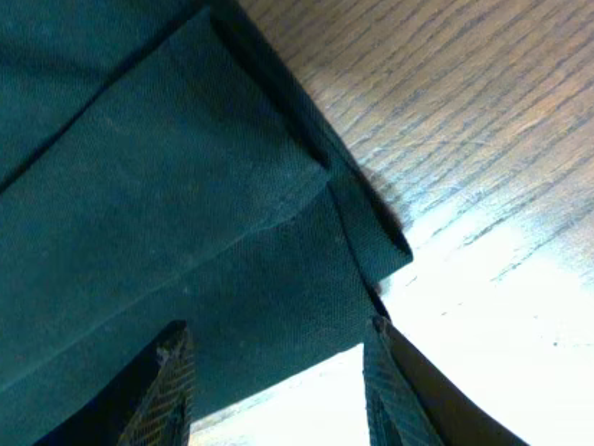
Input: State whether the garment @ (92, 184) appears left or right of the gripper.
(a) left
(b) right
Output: a
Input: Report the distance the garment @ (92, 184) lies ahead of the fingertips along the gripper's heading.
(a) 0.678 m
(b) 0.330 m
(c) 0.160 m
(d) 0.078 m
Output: d
